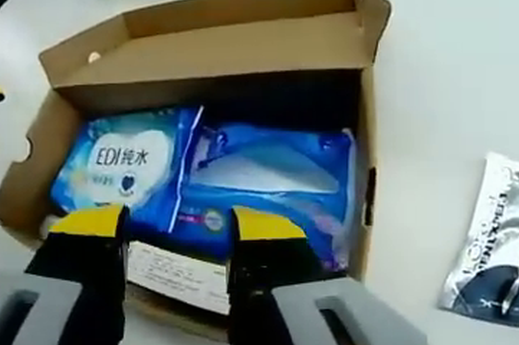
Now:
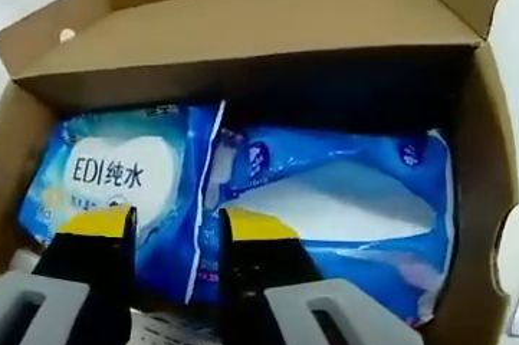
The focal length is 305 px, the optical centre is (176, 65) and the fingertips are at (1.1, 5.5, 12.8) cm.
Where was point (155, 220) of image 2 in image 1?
[153, 187]
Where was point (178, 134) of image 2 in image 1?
[173, 128]
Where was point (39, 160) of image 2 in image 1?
[69, 150]
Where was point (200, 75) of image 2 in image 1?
[191, 88]
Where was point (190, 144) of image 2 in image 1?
[179, 133]
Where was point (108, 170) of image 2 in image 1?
[124, 154]
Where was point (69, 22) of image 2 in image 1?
[96, 46]
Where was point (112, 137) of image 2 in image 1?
[127, 132]
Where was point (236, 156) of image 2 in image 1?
[211, 144]
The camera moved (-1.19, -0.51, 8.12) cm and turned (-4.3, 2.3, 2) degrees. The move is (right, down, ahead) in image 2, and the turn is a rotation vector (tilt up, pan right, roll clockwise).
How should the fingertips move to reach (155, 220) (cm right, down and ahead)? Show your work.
In image 1: (153, 187)
Lens distortion: too large to triangulate
Estimated depth ~ 14.6 cm
Right of the camera ~ -1.1 cm
Down from the camera ~ 8.2 cm
Offset = (right, down, depth) - fingertips = (-1.1, 8.2, 14.6) - (1.1, 5.5, 12.8) = (-2.2, 2.7, 1.8) cm
Is that point where the fingertips would close? no
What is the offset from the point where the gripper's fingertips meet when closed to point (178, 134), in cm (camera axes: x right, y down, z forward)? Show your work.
In image 1: (173, 128)
Lens distortion: small
With the camera's turn undone = (173, 128) rotated by (4.3, -2.3, -2) degrees = (163, 105)
Shift in y = 105 - 134 = -29 px
Pixels from centre = 105 - 65 = 40 px
Depth = (focal length * move down - pixels from centre * move ahead) / shift = (305 * (-0.51) - 40 * 8.12) / (-29) = (-155.55 - 324.8) / (-29) = -480.35 / (-29) = 16.6 cm
Right of the camera = (x - centre x) * depth / focal length = (178 - 176) * 16.6 / 305 = 0.1 cm
Down from the camera = (y - centre y) * depth / focal length = (134 - 65) * 16.6 / 305 = 3.8 cm
Offset = (right, down, depth) - fingertips = (0.1, 3.8, 16.6) - (1.1, 5.5, 12.8) = (-1.0, -1.7, 3.8) cm
Is that point where the fingertips would close? no
